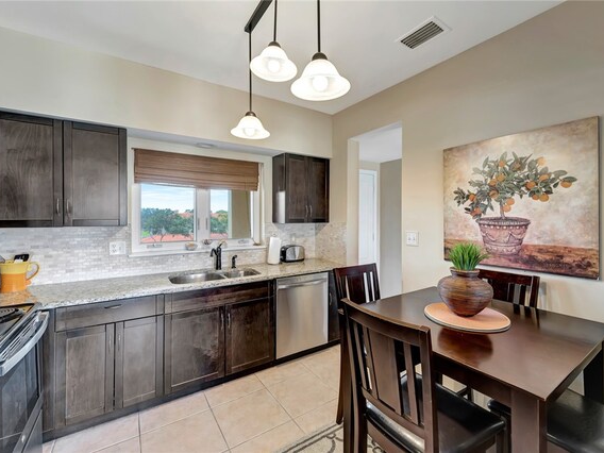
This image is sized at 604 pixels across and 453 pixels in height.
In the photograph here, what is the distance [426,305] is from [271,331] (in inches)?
60.2

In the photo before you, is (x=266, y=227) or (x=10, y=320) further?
(x=266, y=227)

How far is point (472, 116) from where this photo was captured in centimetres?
208

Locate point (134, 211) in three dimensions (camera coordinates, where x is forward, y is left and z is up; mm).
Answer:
(2695, 1576, 146)

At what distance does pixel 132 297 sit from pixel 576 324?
107 inches

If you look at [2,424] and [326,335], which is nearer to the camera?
[2,424]

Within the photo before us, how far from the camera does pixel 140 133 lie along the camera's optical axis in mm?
2510

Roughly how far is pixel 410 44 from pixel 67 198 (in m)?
2.82

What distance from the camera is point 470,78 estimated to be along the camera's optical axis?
209 centimetres

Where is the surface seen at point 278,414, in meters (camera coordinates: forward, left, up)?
(2.07, 0.17, -1.39)

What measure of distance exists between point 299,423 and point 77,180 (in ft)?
8.01

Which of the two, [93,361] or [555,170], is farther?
[93,361]

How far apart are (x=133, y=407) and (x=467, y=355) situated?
91.4 inches

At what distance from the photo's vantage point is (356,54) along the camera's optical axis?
2.20 m

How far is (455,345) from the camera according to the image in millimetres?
1161

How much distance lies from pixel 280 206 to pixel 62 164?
1920mm

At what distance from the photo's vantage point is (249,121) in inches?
79.6

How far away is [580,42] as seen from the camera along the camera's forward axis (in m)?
1.56

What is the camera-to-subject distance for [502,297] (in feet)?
5.92

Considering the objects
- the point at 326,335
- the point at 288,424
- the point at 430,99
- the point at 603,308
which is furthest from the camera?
the point at 326,335

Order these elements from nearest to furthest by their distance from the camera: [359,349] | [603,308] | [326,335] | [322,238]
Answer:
1. [359,349]
2. [603,308]
3. [326,335]
4. [322,238]

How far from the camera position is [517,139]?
1.81m

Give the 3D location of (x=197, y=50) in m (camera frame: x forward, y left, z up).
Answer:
(2.19, 0.81, 1.37)
